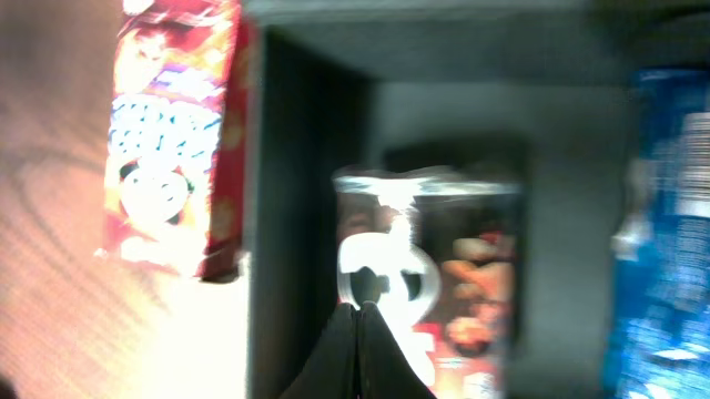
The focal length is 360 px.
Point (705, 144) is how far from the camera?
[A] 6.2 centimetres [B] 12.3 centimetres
[B] 12.3 centimetres
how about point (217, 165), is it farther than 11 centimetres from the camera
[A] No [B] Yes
[B] Yes
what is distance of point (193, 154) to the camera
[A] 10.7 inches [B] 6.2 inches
[B] 6.2 inches
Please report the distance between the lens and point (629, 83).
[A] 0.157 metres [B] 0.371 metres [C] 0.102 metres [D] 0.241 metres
[A] 0.157 metres
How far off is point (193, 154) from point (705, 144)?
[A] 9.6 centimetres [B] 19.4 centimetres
[B] 19.4 centimetres
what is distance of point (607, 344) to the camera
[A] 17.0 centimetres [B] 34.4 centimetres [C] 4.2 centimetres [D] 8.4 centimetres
[A] 17.0 centimetres
